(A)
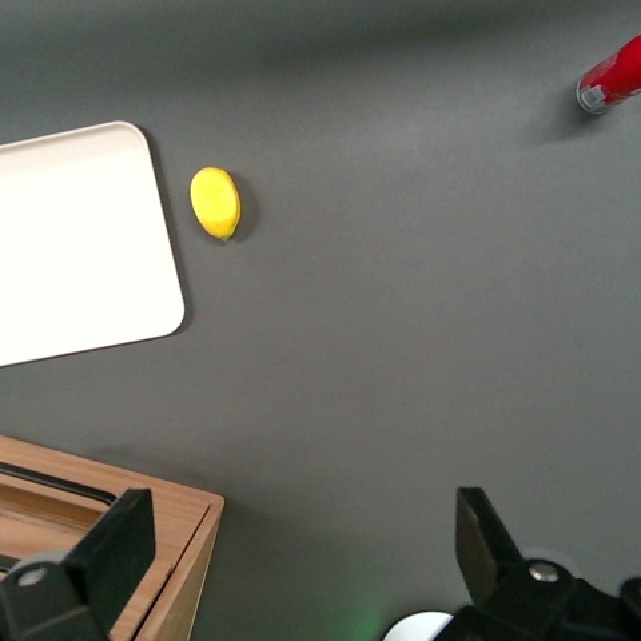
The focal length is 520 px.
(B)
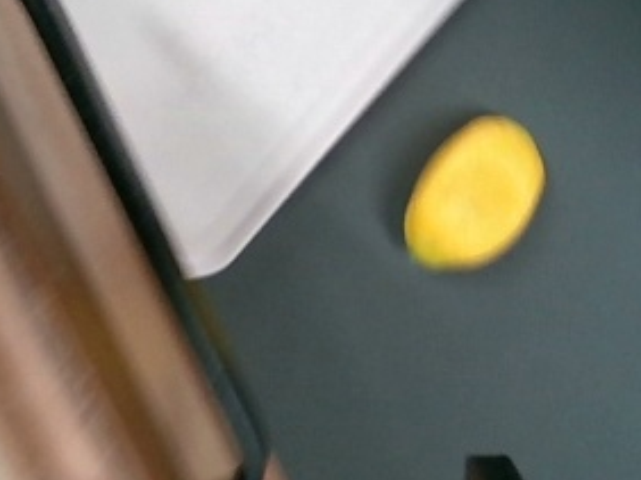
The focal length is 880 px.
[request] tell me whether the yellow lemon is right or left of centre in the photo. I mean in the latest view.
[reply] right
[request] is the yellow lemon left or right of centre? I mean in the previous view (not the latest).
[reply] left
